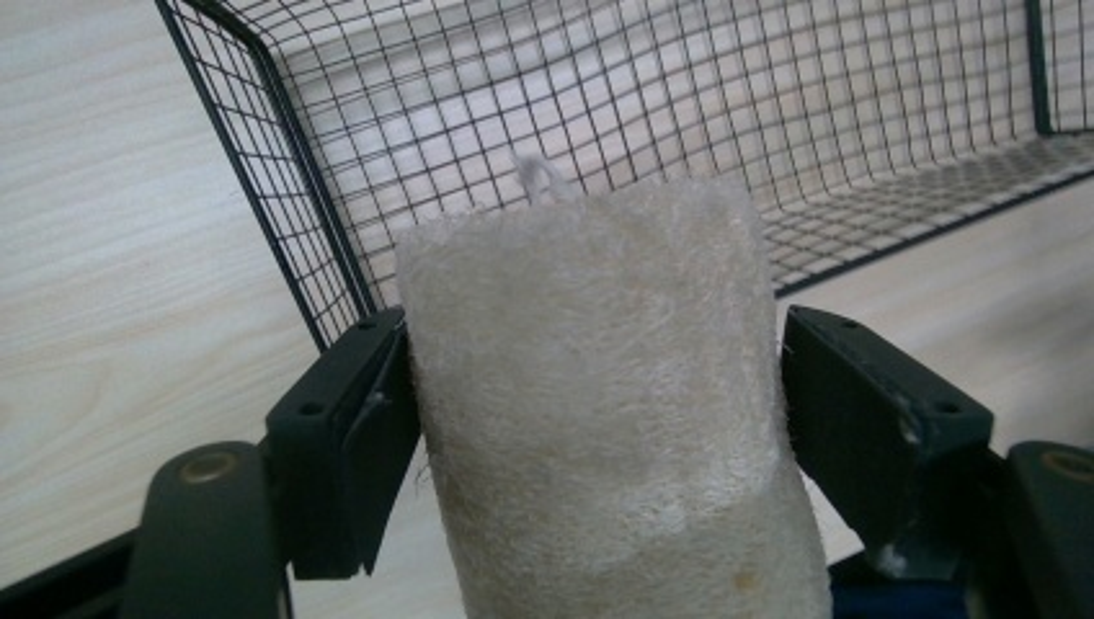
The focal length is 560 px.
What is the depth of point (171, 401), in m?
0.243
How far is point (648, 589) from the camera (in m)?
0.077
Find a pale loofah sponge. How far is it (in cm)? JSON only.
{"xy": [589, 303], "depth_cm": 7.5}
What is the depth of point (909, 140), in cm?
28.6
